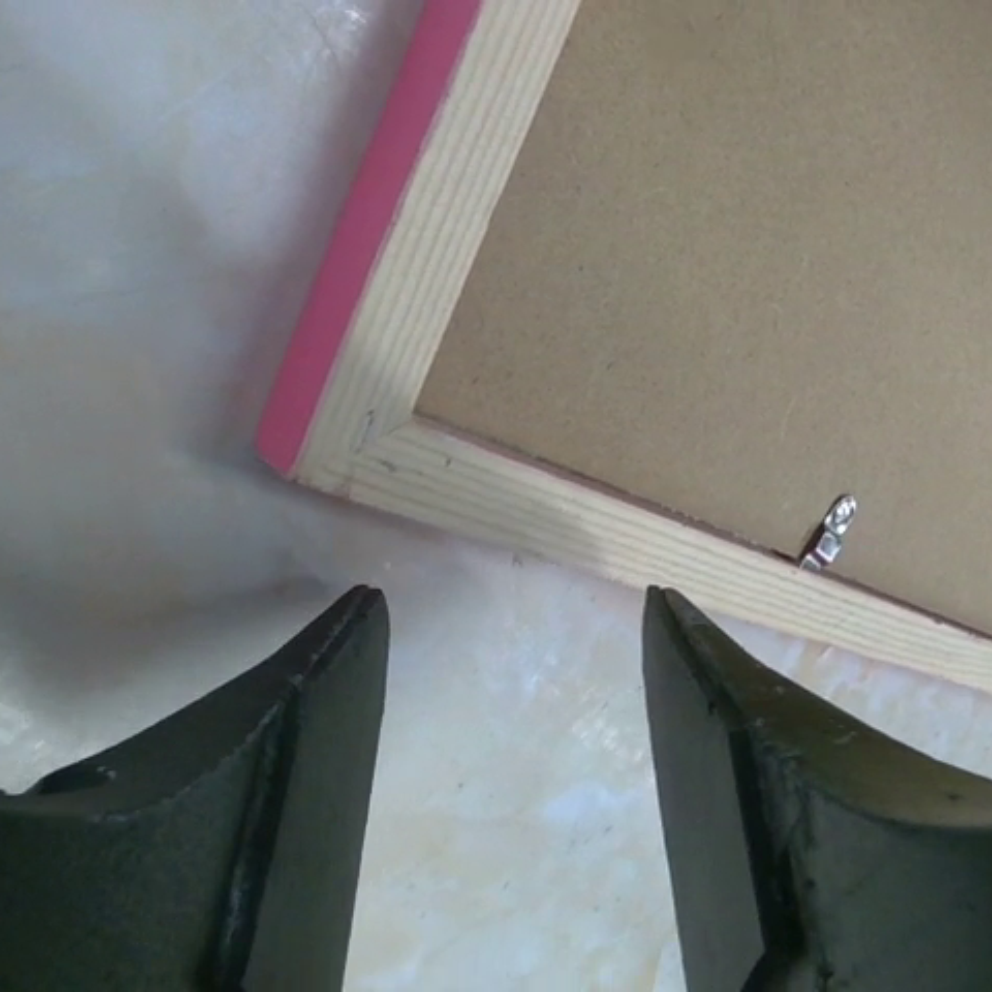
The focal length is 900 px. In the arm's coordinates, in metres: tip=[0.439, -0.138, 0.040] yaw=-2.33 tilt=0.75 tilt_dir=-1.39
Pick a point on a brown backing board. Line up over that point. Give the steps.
Brown backing board: pixel (926, 253)
Where the gripper would land: (457, 571)
Error right in the picture ≈ 0.115 m
Error up in the picture ≈ 0.057 m
Picture right, in the arm's axes = (cos(yaw), sin(yaw)) = (cos(-2.33), sin(-2.33)) = (-0.688, -0.725)
Picture up, in the arm's axes = (-sin(yaw), cos(yaw)) = (0.725, -0.688)
Move = error right × picture right + error up × picture up = 0.115 × (-0.688, -0.725) + 0.057 × (0.725, -0.688) = (-0.038, -0.123) m
Goal = tip + move = (0.439, -0.138) + (-0.038, -0.123) = (0.401, -0.261) m
Length of the move = √((-0.038)² + (-0.123)²) = 0.129 m
Already lined up (within 0.02 m)? 0.129 ≥ 0.02, so no
